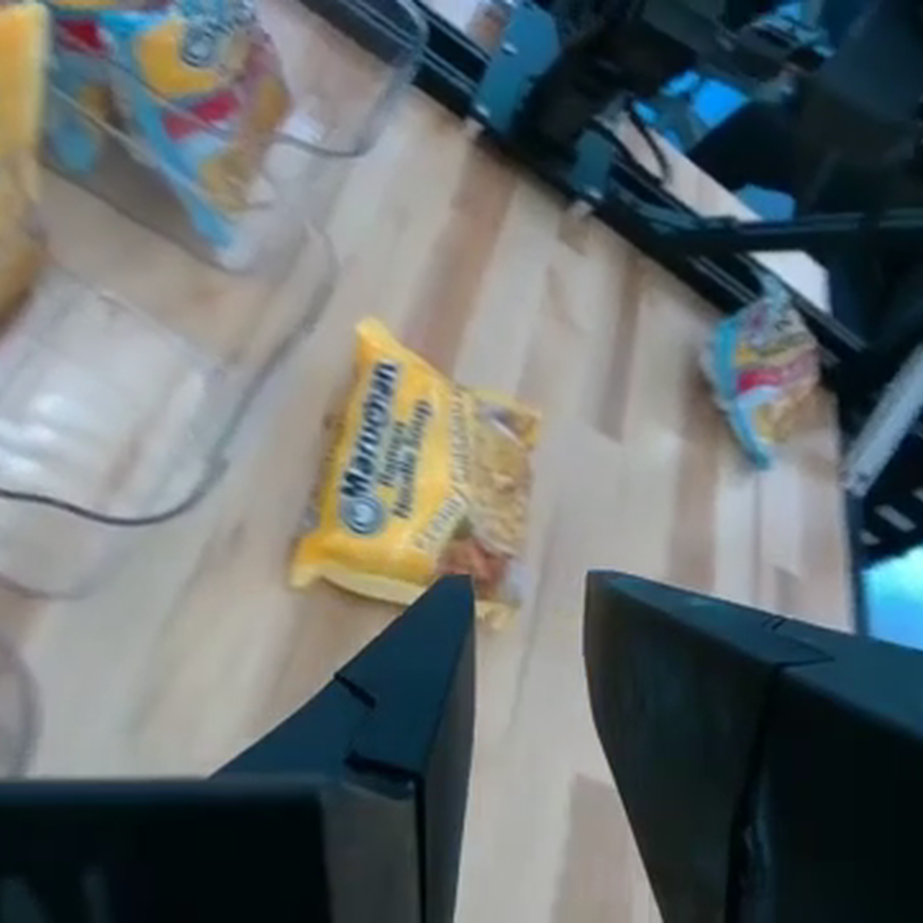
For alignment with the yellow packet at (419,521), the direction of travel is left.
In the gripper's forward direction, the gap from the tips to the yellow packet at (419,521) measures eleven inches.
